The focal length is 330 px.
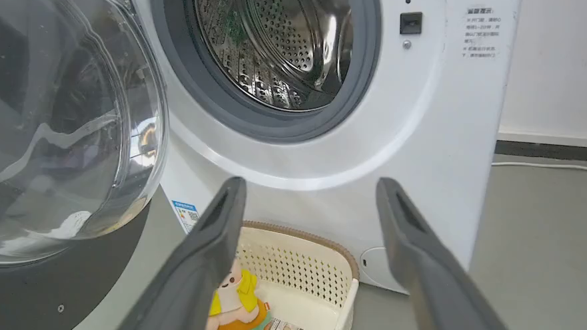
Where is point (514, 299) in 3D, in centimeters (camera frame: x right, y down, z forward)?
(39.0, 23.8, 55.6)

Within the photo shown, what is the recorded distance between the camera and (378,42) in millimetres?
370

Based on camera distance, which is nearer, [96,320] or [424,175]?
[424,175]

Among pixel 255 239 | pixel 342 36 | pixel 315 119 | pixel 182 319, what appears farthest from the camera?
pixel 342 36

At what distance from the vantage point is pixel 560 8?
25.77 inches

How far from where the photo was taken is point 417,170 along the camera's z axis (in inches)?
16.26

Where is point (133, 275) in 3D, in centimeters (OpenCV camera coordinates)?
(-36.9, 25.3, 75.1)

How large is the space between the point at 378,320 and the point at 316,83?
54.6cm

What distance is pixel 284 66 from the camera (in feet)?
2.570

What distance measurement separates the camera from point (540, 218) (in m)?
0.685

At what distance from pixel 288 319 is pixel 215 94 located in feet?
1.380

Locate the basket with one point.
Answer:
[344,305]

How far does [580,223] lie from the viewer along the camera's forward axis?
2.157ft

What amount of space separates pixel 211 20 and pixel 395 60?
14.16 inches

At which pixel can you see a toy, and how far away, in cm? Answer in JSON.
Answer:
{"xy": [233, 318], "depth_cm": 52.9}

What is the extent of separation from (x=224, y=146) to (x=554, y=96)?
772mm

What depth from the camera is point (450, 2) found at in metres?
0.298

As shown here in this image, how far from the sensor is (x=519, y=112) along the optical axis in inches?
31.55

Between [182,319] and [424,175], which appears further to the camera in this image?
[424,175]
